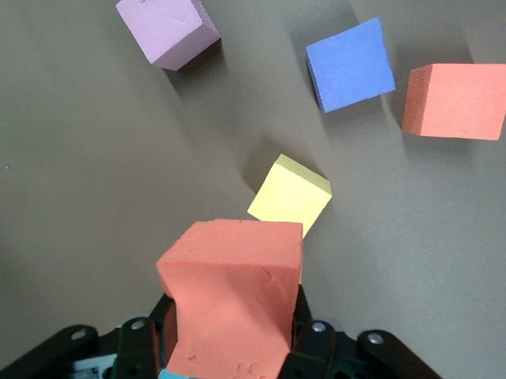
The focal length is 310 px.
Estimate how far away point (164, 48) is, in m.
0.280
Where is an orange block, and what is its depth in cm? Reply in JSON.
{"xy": [233, 304], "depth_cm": 13.0}
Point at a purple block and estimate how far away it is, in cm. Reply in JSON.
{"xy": [164, 30], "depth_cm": 27.5}
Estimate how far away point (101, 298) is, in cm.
45.5
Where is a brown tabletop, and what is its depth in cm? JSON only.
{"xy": [96, 198], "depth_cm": 40.9}
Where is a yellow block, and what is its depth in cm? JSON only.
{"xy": [288, 195], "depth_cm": 30.0}
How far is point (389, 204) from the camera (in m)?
0.344
